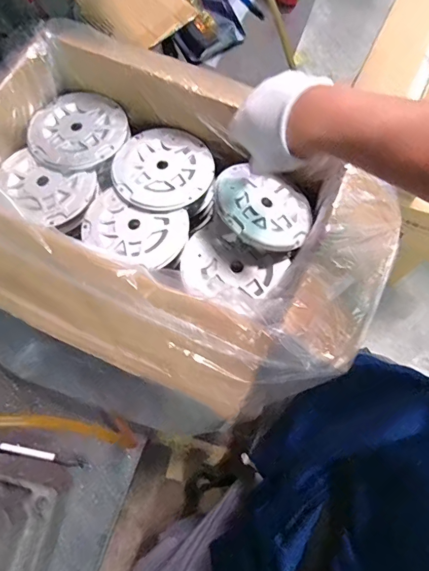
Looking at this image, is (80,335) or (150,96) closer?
(80,335)

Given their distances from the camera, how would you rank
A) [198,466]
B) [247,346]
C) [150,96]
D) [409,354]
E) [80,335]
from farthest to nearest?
1. [409,354]
2. [198,466]
3. [150,96]
4. [80,335]
5. [247,346]

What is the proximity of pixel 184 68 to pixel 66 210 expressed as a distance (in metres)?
0.250

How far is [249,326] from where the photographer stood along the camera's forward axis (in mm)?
414

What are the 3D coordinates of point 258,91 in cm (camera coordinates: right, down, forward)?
(4.2, -18.2, 37.6)

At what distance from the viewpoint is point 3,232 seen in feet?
1.441

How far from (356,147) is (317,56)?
1609 millimetres

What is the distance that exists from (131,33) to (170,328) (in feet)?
1.861

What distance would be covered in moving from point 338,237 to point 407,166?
0.132m

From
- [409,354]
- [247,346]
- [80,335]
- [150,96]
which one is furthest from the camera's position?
[409,354]

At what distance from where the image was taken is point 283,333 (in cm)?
40.7

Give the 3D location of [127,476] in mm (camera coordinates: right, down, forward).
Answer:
(-123, 271, 571)

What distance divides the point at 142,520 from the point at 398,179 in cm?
92.6

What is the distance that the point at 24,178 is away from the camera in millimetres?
542

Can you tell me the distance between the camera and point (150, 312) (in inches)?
17.16

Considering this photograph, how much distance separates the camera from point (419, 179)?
33.1cm

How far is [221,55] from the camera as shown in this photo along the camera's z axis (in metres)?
0.790

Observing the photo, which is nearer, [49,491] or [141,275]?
[141,275]

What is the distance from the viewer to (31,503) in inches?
20.77

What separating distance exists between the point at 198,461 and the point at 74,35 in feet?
3.279

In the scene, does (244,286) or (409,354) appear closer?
(244,286)

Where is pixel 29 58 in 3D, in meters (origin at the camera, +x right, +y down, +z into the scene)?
(-0.242, -0.297, 0.525)

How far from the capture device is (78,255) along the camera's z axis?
435 mm
